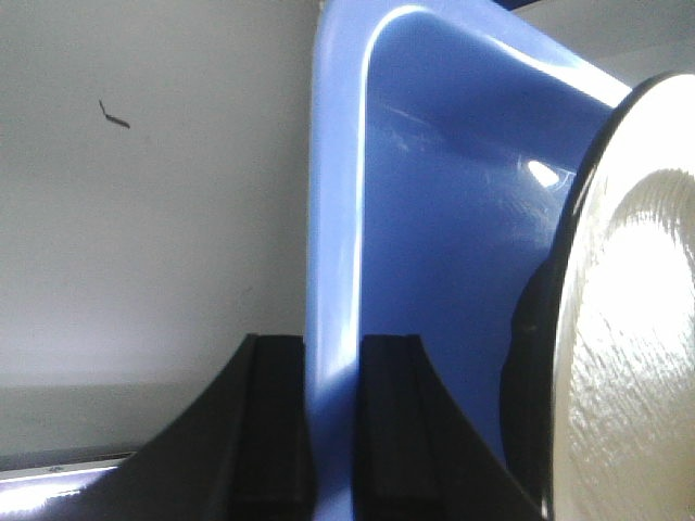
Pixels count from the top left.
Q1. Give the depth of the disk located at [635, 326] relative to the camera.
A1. roughly 20.6 cm

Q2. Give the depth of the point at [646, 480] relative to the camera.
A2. roughly 20.9 cm

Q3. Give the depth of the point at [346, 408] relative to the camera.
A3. roughly 9.8 cm

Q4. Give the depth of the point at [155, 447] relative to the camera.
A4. roughly 7.0 cm

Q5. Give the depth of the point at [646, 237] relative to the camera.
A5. roughly 20.5 cm

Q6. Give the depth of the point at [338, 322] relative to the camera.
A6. roughly 10.4 cm

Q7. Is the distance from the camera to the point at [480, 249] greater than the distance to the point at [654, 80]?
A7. yes

